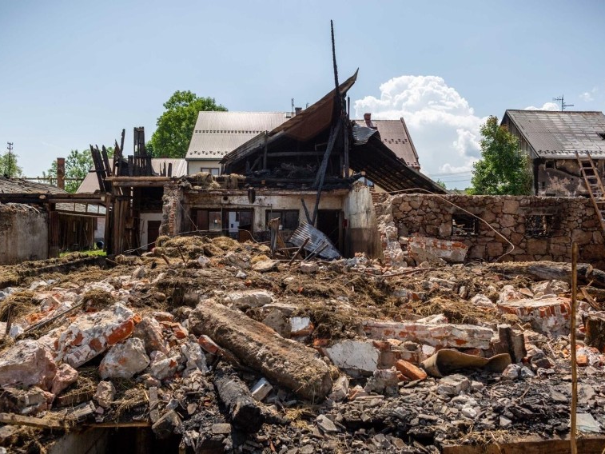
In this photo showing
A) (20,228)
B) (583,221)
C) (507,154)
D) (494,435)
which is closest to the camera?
(494,435)

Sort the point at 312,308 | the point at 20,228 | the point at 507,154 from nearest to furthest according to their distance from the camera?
the point at 312,308 < the point at 20,228 < the point at 507,154

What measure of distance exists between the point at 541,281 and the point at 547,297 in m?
1.35

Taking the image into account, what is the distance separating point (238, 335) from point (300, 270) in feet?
11.4

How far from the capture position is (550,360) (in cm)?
458

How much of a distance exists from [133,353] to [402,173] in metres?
13.1

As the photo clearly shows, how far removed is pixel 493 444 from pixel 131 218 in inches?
579

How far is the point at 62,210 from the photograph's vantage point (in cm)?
2128

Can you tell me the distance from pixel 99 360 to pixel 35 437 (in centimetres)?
90

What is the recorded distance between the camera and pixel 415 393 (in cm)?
397

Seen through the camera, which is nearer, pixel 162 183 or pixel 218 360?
pixel 218 360

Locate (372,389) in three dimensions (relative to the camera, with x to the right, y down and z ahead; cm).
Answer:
(69, 159, 405)

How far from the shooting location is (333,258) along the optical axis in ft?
37.0

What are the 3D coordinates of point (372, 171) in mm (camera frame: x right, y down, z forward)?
(2889, -2281, 16955)

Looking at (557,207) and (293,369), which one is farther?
(557,207)

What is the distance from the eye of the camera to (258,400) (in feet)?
12.5

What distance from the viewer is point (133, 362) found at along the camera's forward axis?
3.94m

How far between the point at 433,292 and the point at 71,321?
16.7 ft

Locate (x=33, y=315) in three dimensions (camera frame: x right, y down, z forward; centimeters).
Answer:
(-336, 110, 525)

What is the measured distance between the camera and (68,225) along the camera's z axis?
2214 cm

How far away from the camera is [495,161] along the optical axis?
21.5 metres

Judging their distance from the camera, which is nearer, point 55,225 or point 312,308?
point 312,308

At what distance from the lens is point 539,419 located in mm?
3506
